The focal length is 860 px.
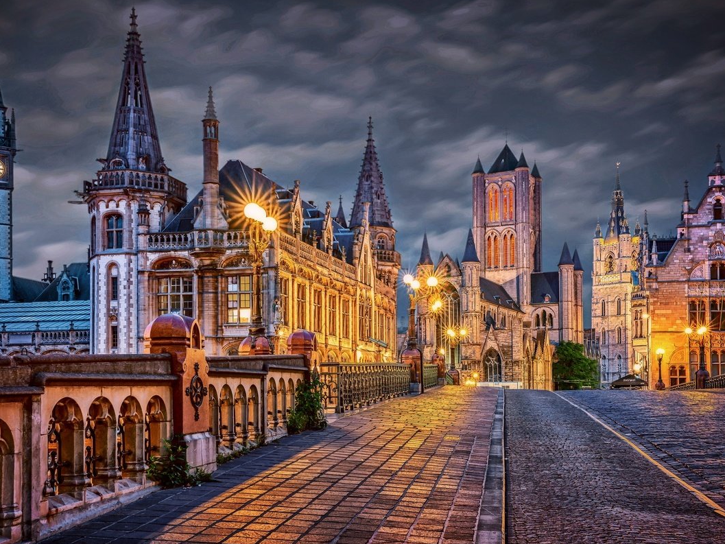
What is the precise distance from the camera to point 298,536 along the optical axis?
258 inches

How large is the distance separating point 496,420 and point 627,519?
9652 millimetres

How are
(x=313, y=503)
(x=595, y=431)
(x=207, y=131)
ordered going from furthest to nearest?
(x=207, y=131), (x=595, y=431), (x=313, y=503)

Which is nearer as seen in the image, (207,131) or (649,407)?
(649,407)

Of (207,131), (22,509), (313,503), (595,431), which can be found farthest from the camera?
(207,131)

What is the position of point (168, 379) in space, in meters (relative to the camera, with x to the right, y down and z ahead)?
(-1.90, 1.05, 8.43)

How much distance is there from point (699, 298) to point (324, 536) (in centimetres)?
5913

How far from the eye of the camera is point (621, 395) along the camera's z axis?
90.1 feet

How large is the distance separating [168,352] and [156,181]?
43.0 meters

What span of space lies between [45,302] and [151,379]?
204 feet

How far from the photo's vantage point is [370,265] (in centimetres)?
6675

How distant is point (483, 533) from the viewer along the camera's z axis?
6.78 meters

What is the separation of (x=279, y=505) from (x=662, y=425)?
418 inches

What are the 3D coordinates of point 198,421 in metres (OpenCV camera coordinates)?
(-1.73, 1.58, 9.06)

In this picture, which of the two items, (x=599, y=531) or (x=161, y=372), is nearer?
(x=599, y=531)

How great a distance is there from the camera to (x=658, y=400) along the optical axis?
23578 millimetres

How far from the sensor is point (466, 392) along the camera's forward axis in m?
30.8

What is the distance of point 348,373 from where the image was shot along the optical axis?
18389 mm

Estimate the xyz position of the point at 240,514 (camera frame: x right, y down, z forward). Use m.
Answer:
(-1.03, 2.05, 7.27)

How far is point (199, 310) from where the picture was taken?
44.8 meters

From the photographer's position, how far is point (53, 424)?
6.80 meters

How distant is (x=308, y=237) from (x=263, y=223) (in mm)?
34129

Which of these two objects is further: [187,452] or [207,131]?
[207,131]
